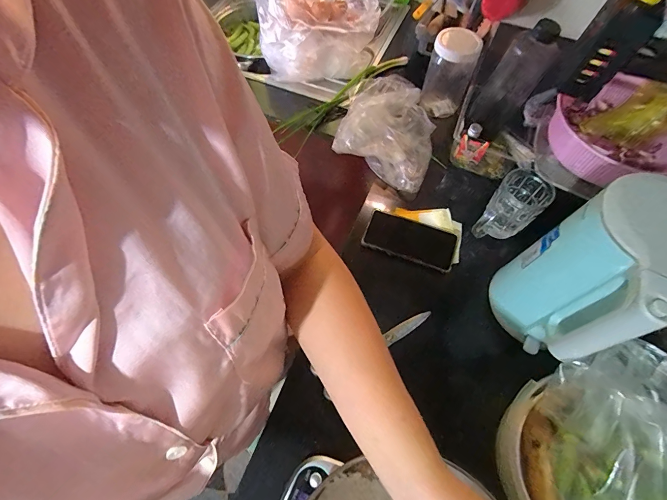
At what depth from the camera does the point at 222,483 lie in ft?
3.548

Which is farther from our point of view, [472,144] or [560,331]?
[472,144]

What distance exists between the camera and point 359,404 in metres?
0.288

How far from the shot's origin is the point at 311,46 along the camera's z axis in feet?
2.470

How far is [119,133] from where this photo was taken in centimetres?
16.4

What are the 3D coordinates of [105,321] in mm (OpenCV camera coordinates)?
(-117, 36, 175)

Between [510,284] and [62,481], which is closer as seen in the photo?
[62,481]

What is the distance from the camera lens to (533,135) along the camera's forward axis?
0.662 metres

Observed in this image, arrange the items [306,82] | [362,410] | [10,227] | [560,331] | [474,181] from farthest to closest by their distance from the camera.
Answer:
[306,82] → [474,181] → [560,331] → [362,410] → [10,227]

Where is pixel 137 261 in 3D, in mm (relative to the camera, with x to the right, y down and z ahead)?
(-99, 6, 174)

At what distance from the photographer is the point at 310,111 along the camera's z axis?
79.0cm

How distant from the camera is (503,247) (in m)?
0.668

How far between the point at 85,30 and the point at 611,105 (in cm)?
76.9

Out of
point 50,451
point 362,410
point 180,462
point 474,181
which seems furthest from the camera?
point 474,181

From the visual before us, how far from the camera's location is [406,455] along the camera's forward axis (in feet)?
0.853

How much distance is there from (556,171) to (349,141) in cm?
37.1

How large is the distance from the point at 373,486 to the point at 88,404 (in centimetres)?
33.5

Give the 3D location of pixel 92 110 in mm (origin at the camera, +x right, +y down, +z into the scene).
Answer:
(-110, -64, 156)

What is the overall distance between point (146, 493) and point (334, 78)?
2.816ft

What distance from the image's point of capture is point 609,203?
0.373 metres

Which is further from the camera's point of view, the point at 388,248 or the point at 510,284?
the point at 388,248

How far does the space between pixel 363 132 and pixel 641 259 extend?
50.2 centimetres

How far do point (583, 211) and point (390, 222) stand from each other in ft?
0.963
